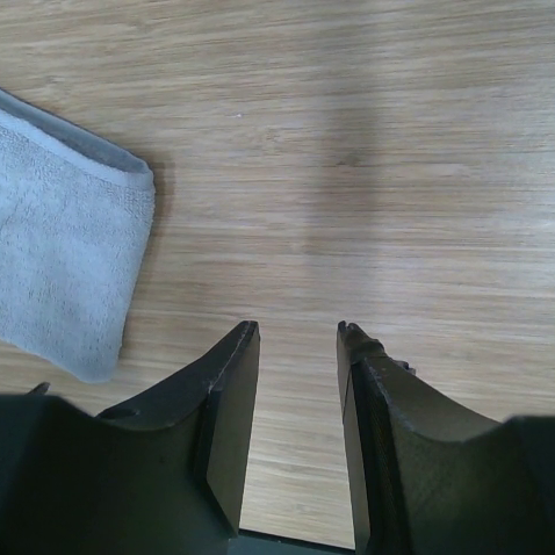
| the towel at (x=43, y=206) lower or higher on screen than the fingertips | higher |
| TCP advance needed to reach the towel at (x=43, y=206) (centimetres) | 8.8 |
